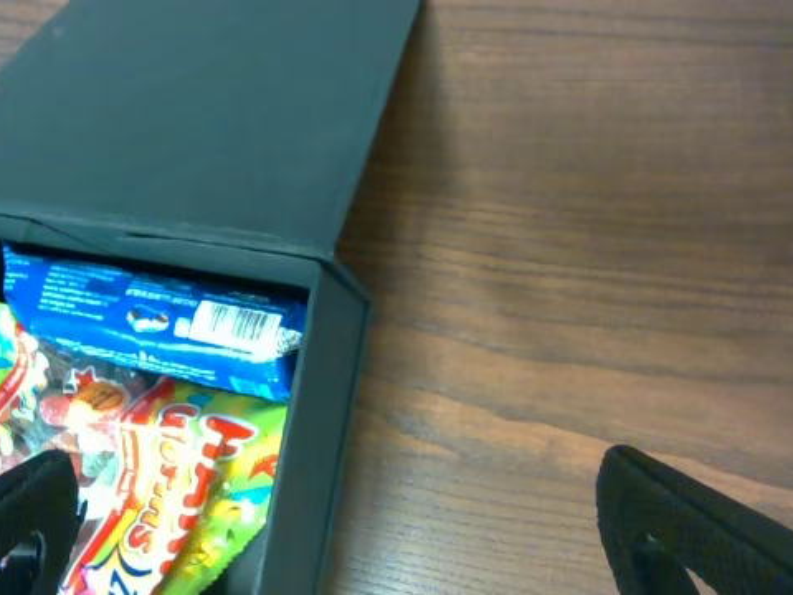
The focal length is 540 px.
**What's the along-axis gap between the gripper tips and the blue packet near (195, 331)?**
11.6 centimeters

**left or right for the blue packet near (195, 331)**
left

